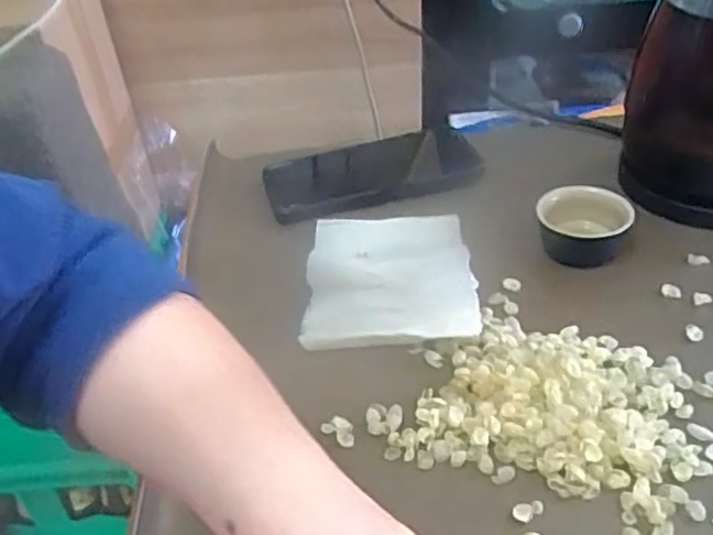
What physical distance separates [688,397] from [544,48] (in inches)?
31.41

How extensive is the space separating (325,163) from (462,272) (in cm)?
20.6

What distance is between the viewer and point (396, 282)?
41.8 cm

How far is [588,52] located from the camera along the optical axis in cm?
104.4

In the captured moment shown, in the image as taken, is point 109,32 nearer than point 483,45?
Yes

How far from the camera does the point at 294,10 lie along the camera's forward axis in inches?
34.95

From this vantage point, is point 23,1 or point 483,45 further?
point 483,45

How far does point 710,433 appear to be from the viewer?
1.118 feet

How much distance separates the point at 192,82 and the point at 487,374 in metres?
0.71

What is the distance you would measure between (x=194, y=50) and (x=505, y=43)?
0.46 m

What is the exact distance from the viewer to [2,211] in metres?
0.26

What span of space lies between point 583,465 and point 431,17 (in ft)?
2.84

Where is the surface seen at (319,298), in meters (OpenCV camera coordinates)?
(-0.022, 0.019, 0.424)

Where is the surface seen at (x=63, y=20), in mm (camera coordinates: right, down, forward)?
(-298, -251, 717)

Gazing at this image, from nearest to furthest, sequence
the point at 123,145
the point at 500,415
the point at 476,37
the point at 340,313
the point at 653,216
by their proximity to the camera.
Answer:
the point at 500,415 → the point at 340,313 → the point at 653,216 → the point at 123,145 → the point at 476,37

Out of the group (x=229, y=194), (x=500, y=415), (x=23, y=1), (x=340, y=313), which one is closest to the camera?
(x=500, y=415)

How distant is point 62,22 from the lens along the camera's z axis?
716mm

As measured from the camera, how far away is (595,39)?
102.9 cm

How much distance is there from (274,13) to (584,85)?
515mm

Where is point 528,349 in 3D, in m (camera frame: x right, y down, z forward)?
(0.094, 0.045, 0.386)

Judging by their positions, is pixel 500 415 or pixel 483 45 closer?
pixel 500 415

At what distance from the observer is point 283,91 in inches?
37.07

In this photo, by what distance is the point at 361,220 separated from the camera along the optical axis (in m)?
0.51
